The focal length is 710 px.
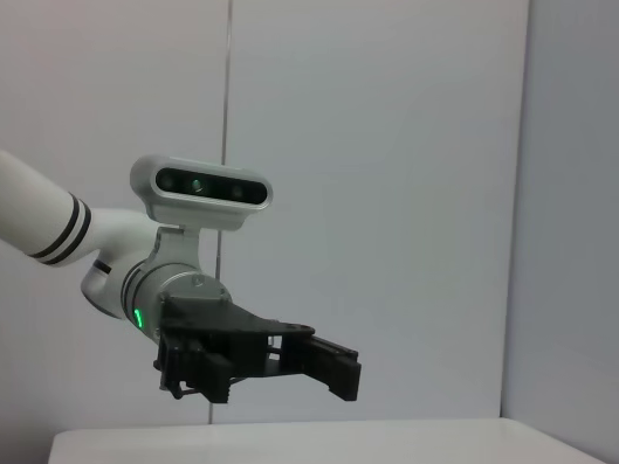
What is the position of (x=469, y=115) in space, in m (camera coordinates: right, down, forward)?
(0.214, -0.156, 0.946)

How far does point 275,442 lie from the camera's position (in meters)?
0.804

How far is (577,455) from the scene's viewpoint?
0.813 m

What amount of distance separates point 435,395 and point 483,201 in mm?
270

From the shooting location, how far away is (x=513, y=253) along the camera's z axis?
0.974 metres

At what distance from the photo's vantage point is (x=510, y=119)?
96.4cm

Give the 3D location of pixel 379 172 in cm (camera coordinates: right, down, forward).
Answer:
(9.0, -7.7, 91.1)

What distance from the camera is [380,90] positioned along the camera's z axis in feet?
2.973

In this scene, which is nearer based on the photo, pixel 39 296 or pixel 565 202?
pixel 39 296

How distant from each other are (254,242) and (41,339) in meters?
0.263

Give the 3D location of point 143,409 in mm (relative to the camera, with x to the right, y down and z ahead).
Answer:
(-193, 208, 829)

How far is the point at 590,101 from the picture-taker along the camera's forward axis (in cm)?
85.3

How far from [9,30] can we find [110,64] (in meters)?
0.106

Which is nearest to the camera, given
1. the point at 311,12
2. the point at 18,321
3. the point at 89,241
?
the point at 89,241

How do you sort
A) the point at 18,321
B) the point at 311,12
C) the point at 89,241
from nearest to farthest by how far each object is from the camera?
1. the point at 89,241
2. the point at 18,321
3. the point at 311,12

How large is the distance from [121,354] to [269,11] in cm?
44.1

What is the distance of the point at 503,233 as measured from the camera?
3.181 feet

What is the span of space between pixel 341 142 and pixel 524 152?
0.859 ft

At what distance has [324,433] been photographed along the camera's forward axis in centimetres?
84.8

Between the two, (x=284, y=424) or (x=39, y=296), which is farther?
(x=284, y=424)

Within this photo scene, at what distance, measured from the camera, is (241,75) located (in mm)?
850

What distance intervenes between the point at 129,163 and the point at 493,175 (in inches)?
18.78
